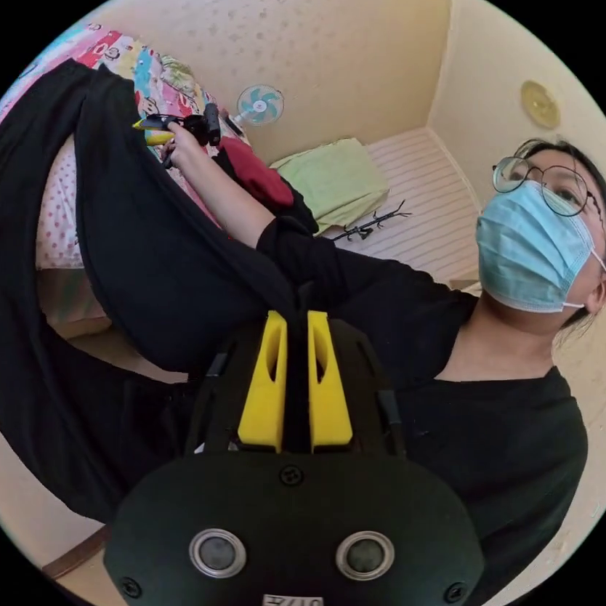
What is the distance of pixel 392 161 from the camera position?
2229 mm

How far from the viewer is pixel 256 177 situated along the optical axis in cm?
59.4

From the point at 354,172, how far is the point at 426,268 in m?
1.453

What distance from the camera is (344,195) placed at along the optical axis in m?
2.161

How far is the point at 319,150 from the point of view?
7.039ft

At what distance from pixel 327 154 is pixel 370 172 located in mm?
570

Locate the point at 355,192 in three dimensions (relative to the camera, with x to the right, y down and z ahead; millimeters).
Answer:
(601, -1266, 2137)

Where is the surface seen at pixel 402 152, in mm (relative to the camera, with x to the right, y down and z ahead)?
(1331, -2045, 2173)

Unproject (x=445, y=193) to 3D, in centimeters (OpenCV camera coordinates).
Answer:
(187.3, -146.8, 211.5)

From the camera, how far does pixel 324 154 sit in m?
2.143

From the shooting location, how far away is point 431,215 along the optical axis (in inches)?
87.20

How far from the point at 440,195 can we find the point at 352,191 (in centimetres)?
124.2

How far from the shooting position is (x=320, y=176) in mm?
2181

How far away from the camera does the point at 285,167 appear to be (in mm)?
2217

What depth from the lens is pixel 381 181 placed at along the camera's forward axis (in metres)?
2.084
